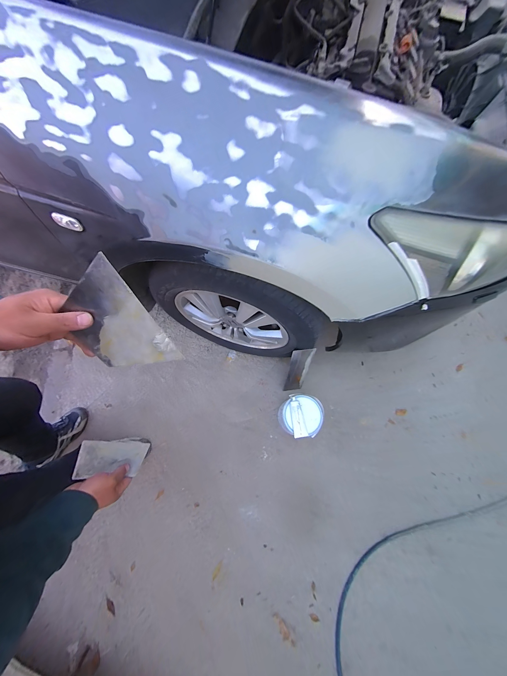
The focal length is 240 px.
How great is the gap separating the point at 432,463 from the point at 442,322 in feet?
2.30

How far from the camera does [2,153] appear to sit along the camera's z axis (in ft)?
1.48

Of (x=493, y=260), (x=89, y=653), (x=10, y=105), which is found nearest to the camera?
(x=10, y=105)

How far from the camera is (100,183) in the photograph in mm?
444

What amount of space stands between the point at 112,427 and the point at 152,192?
3.277 feet

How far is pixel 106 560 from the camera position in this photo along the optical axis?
905 millimetres

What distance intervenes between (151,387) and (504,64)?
1.75 m

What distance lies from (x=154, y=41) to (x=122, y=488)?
2.615 ft

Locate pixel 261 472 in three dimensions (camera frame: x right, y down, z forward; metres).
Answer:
(0.034, 0.572, 1.026)

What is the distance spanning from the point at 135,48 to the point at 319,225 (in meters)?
0.38

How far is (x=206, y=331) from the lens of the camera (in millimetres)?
1110

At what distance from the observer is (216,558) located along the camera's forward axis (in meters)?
0.91

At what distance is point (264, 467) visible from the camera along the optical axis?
1.03 meters

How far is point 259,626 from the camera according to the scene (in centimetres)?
85.2

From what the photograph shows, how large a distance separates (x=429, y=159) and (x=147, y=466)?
1.27 metres

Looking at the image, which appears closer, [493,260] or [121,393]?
[493,260]

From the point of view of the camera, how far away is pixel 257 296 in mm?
694

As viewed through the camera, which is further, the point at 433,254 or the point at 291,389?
the point at 291,389

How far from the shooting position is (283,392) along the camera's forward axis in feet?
3.73

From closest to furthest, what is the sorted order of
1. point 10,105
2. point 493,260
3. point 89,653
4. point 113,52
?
point 113,52
point 10,105
point 493,260
point 89,653

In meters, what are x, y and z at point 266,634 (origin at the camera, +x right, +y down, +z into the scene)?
(0.047, 1.040, 0.844)

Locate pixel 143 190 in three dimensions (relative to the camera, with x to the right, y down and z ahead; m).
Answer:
(-0.200, -0.267, 0.437)

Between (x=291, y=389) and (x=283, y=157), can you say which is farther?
(x=291, y=389)
